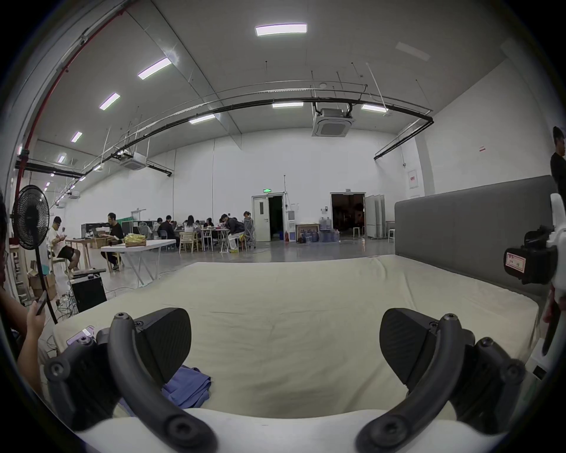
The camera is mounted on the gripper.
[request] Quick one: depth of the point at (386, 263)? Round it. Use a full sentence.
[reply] Looking through the camera, the point at (386, 263) is about 4 feet away.
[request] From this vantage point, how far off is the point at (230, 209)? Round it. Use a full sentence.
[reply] The range from the camera to the point at (230, 209) is 25 feet.
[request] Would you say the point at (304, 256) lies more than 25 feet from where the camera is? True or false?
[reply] false
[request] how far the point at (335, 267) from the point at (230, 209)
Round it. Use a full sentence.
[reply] The distance from the point at (335, 267) to the point at (230, 209) is 23 feet.
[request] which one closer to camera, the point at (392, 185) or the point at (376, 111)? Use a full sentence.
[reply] Of the point at (392, 185) and the point at (376, 111), the shallower in depth is the point at (376, 111).
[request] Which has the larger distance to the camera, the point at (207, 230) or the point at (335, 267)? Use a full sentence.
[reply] Of the point at (207, 230) and the point at (335, 267), the camera is farther from the point at (207, 230).
